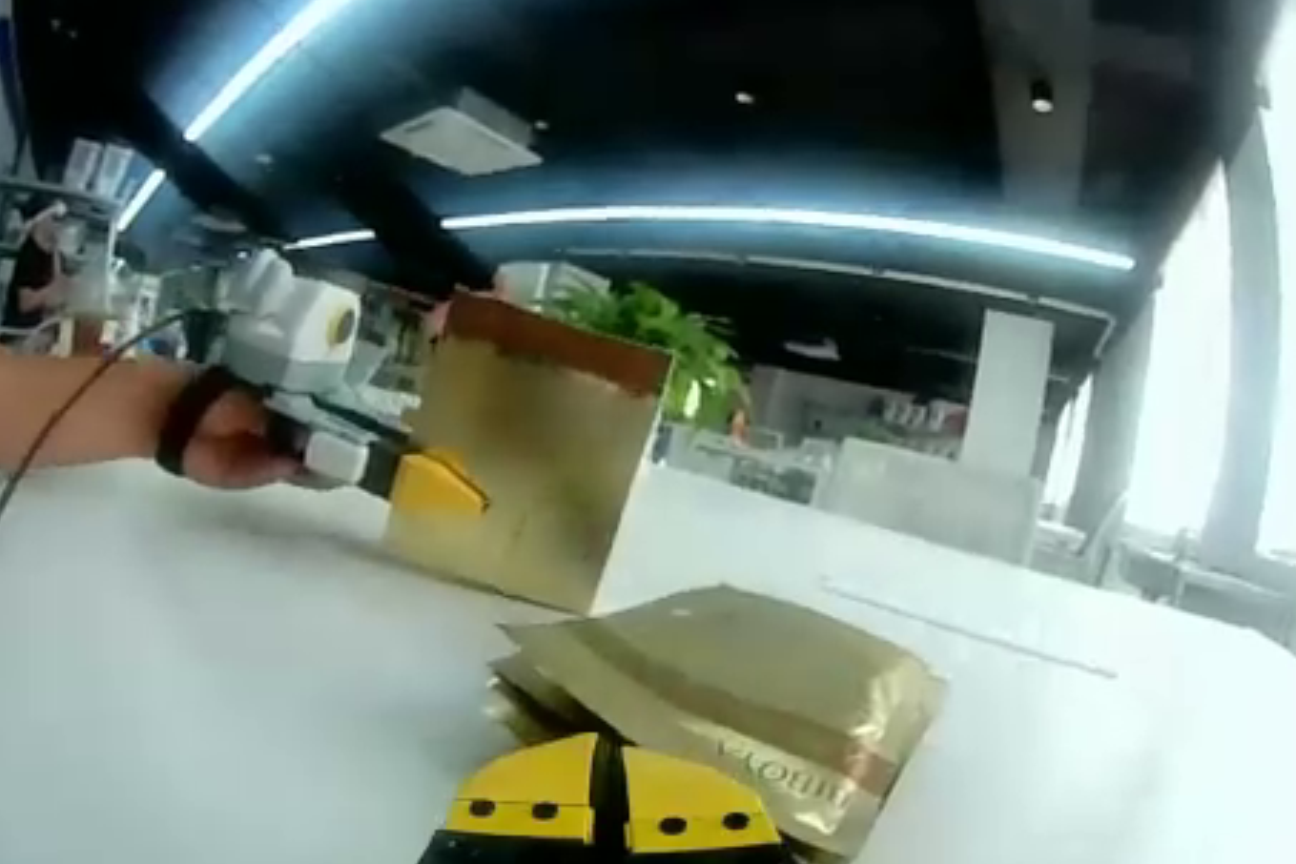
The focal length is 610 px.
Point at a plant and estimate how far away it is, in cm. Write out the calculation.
Position in the image: (705, 390)
Edges: (606, 291), (740, 408)
Size in pixels = sqrt((740 - 606)^2 + (408 - 291)^2) = 178 px
Real size: about 28.8 cm
Depth = focal length * real size / size in pixels = 610 * 28.8 / 178 = 98.7 cm
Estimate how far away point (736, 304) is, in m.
5.922
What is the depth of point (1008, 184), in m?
3.004
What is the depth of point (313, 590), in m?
0.262
